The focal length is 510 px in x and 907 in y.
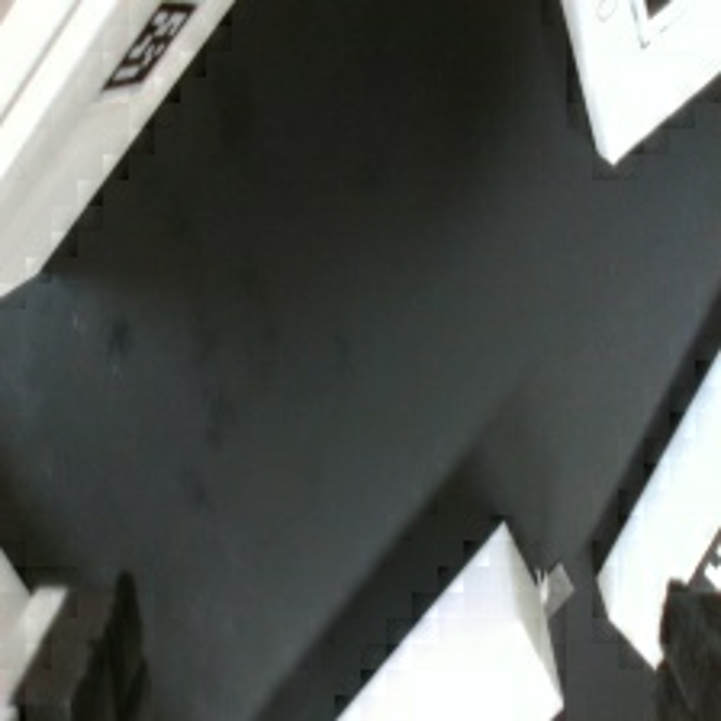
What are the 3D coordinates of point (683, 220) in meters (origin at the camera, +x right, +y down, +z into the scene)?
(0.090, -0.021, 0.145)

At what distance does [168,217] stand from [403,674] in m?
0.11

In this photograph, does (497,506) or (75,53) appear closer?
(75,53)

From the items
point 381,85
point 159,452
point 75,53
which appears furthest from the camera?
point 159,452

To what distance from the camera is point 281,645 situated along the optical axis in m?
0.18

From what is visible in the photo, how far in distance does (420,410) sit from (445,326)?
0.058 ft

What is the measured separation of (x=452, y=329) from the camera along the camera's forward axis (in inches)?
6.17

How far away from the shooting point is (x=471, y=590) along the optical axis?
0.535ft

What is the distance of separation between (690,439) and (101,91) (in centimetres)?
16.4

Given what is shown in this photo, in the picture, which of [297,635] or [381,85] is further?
[297,635]

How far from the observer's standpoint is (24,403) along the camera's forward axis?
0.567ft

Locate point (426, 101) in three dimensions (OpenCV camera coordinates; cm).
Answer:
(1.7, -4.1, 14.5)

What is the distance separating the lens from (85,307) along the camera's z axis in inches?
6.48

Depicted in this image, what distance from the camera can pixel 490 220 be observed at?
0.490 ft

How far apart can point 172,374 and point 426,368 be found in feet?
0.27

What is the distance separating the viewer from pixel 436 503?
0.552 ft

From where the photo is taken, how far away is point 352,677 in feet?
0.60

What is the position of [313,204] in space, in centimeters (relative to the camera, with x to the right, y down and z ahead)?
(-1.6, -2.5, 15.3)

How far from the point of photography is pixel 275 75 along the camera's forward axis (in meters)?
0.15

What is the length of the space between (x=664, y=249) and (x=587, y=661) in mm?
82

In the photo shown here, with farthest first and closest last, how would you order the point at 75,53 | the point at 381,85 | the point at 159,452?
the point at 159,452, the point at 381,85, the point at 75,53

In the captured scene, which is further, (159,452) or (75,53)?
(159,452)

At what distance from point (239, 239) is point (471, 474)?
85 mm
